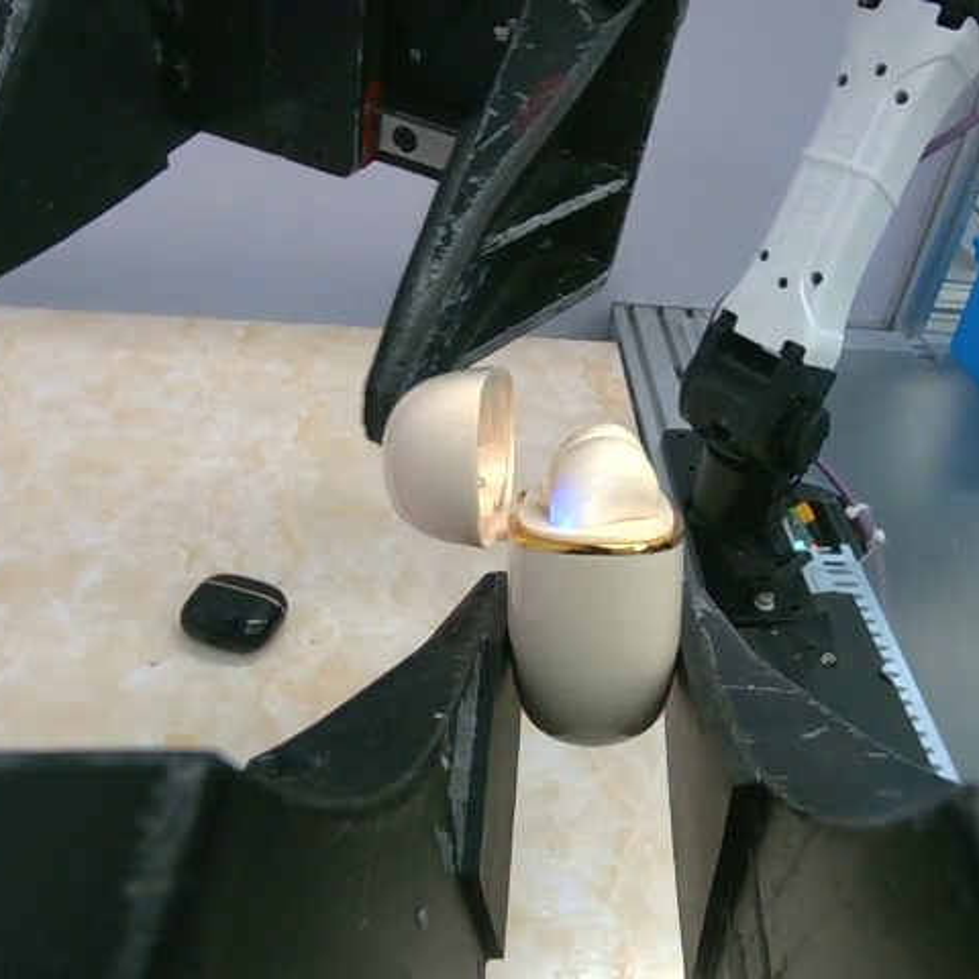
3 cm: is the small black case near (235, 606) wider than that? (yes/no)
Yes

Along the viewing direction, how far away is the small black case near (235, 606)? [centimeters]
48.6 cm

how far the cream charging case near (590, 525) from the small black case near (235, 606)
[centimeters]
43.3 cm

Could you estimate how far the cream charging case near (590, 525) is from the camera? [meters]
0.104 m

